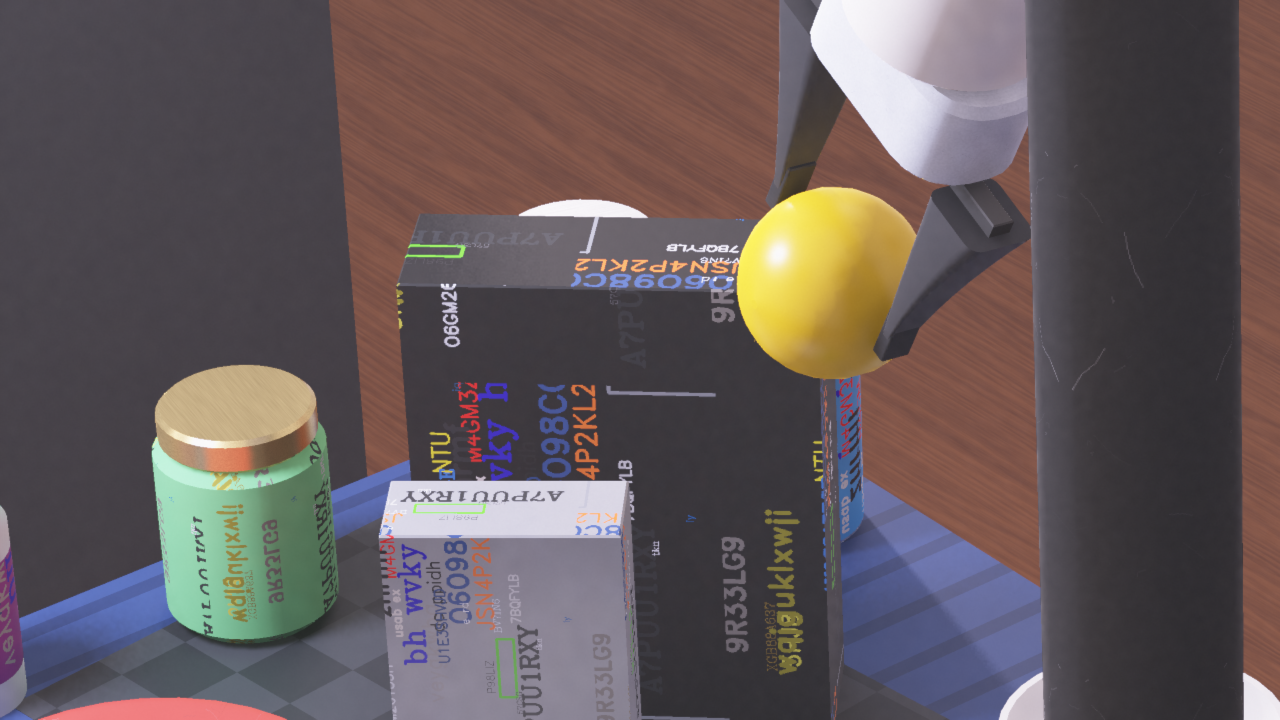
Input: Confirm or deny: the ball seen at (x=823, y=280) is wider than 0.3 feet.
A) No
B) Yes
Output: A
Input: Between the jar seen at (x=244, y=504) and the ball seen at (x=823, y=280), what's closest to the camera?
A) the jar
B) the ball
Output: B
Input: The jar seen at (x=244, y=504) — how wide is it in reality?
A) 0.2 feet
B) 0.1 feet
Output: A
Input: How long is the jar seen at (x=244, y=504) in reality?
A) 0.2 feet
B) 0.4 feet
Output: B
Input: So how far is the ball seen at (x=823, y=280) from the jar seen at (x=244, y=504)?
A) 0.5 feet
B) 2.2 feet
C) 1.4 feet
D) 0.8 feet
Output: C
